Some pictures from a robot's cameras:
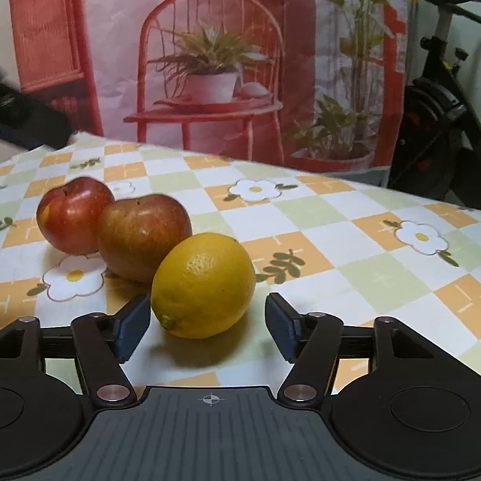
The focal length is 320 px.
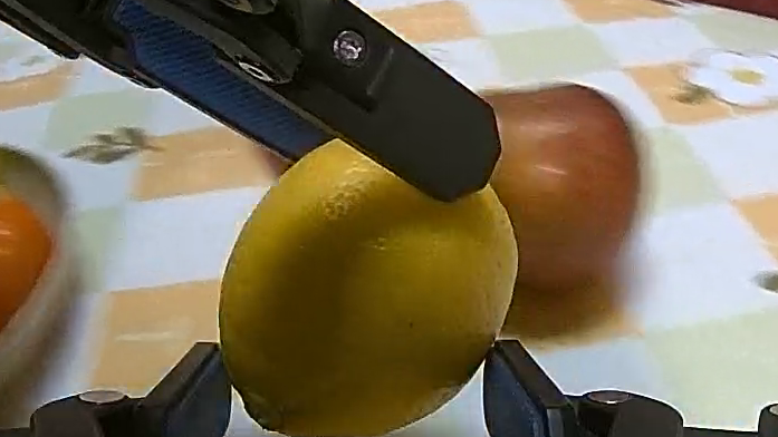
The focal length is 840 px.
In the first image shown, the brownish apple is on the left.
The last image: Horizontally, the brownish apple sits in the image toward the right.
